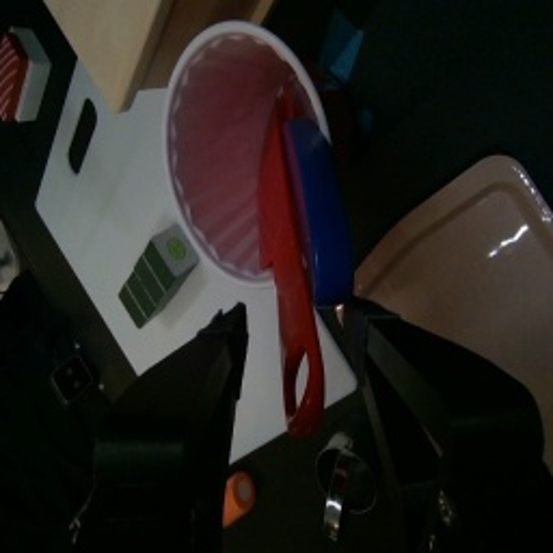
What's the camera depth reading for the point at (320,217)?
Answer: roughly 122 millimeters
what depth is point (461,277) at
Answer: roughly 245 millimeters
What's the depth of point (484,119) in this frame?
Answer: roughly 214 millimeters
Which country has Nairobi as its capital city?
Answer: Nairobi is the capital city of Kenya.
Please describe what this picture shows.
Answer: A robotic or hand-held gripper is positioned above a dark surface with a white cutting board, a pink and white cup holding a red utensil and a blue object, a green block-like item, and a light-coloured tray.
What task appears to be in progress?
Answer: Handling utensils in a cup
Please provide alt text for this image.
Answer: A black gripper reaches toward red and blue items in a pink and white cup.
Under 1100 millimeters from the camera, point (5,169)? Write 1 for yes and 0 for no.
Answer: 1
